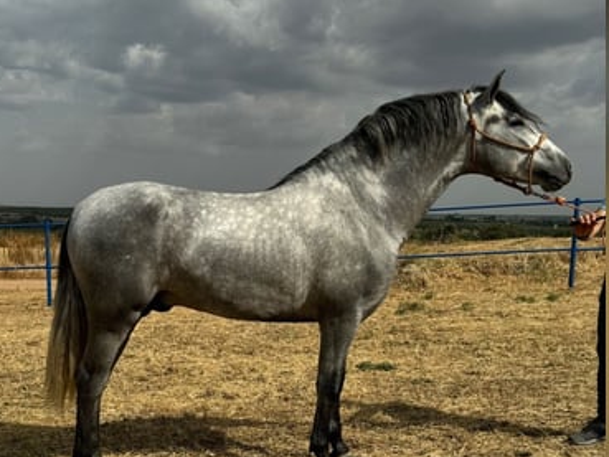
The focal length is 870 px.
quick q: the spot at (x=332, y=287) under 10 m from the cam?
yes

How far does the camera sit from the grey horse at (x=278, y=246)?
Roughly 4.53 m from the viewpoint.

Quick one: depth of the spot at (x=159, y=269)?
Estimated at 4.52 m.

The spot at (x=321, y=279) is how far from the camera?
Somewhere near 4.59 m.

